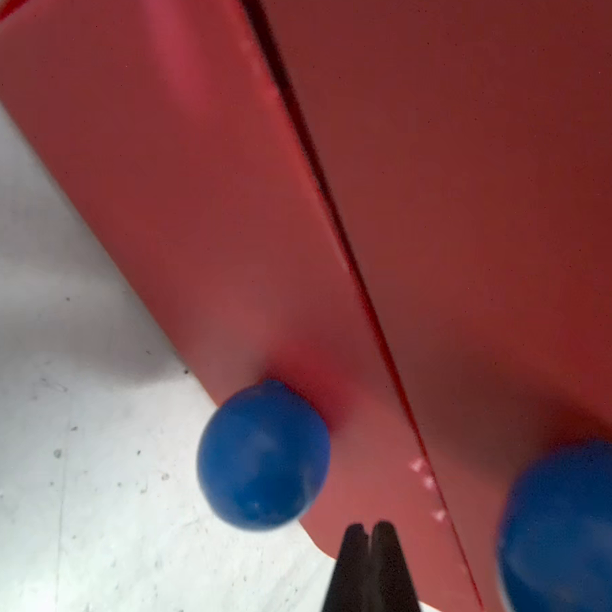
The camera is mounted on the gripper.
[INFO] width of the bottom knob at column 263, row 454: 1.1 inches
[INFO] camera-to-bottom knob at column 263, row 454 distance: 3.8 inches
